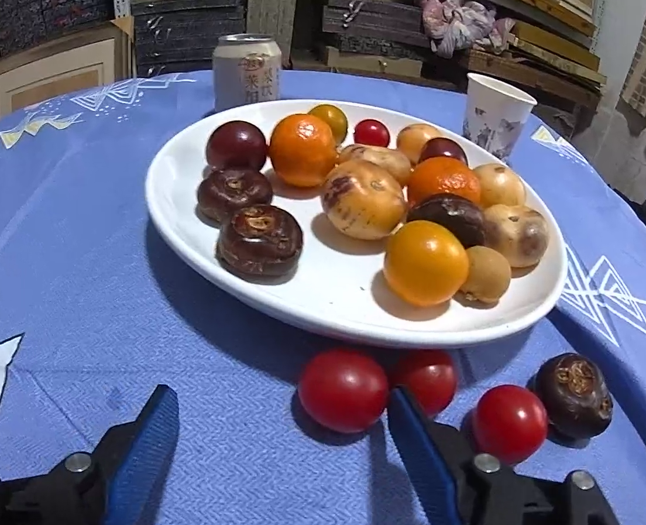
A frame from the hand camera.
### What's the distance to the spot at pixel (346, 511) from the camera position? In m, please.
0.102 m

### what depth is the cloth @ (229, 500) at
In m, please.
0.099 m

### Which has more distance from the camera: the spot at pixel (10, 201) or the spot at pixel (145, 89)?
The spot at pixel (145, 89)

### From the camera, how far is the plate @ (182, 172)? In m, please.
0.203 m

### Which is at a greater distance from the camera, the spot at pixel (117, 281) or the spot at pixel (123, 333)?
The spot at pixel (117, 281)

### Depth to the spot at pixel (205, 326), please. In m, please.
0.152 m

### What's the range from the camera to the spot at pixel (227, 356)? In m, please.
0.142 m

